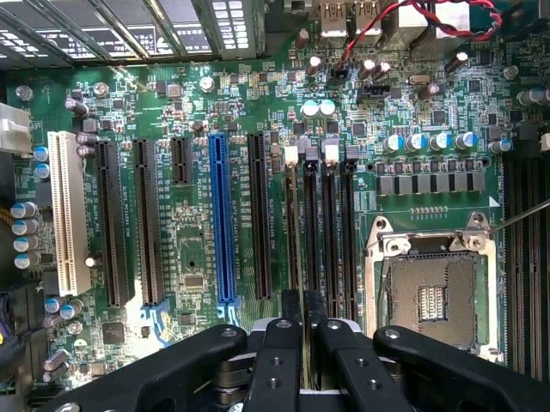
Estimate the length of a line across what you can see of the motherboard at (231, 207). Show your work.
True size ≈ 27.1 cm
Opposite edges: (17, 220), (503, 191)
Size in pixels = √((503 - 17)² + (220 - 191)²) = 487 px
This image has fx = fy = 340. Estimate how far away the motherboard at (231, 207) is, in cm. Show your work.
Distance = focal length × true size / size in pixels = 340 × 27.1 / 487 = 18.9 cm
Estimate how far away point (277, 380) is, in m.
0.076
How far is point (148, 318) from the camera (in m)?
0.178
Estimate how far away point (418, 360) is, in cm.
8.9
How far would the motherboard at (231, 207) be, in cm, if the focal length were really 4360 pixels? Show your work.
Distance = focal length × true size / size in pixels = 4360 × 27.1 / 487 = 242.6 cm
